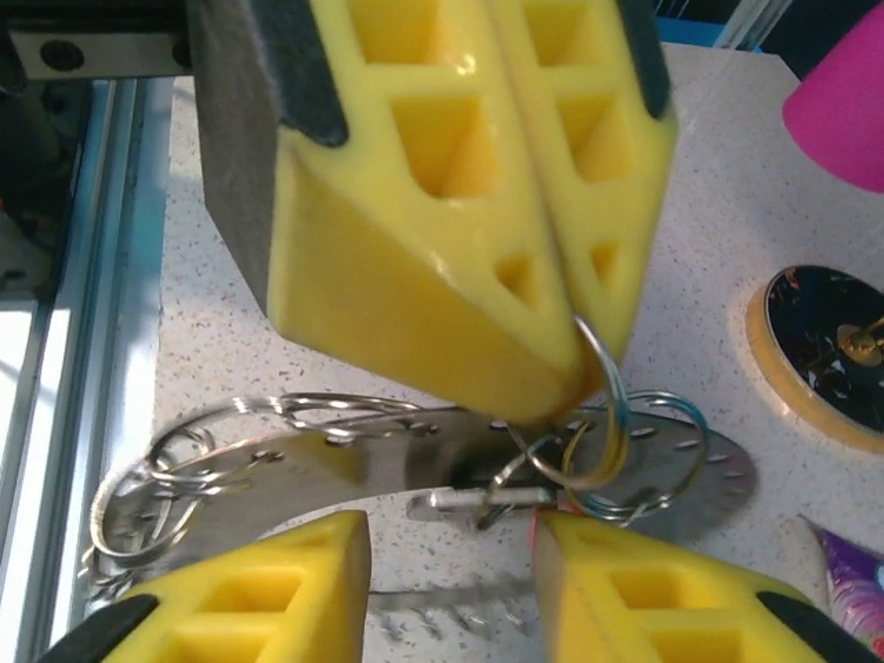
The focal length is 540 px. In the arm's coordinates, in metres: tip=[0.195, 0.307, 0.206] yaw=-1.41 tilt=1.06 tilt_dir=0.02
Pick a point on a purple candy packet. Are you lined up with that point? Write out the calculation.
Purple candy packet: at (854, 567)
Spot straight below the gripper: (452, 537)
Gap right in the picture: about 0.268 m
Gap up in the picture: about 0.035 m, after correcting for the viewing angle (in raw pixels, the point is below the landing spot)
Picture right, in the arm's axes = (cos(yaw), sin(yaw)) = (cos(-1.41), sin(-1.41)) = (0.160, -0.987)
Picture up, in the arm's axes = (-sin(yaw), cos(yaw)) = (0.987, 0.160)
Move = gap right * picture right + gap up * picture up = 0.268 * (0.160, -0.987) + 0.035 * (0.987, 0.160) = (0.077, -0.259) m
New position = tip + move = (0.195, 0.307) + (0.077, -0.259) = (0.272, 0.048) m
Length of the move = sqrt(0.077^2 + (-0.259)^2) = 0.270 m
Lined up (within 0.02 m)? 0.270 >= 0.02, so no
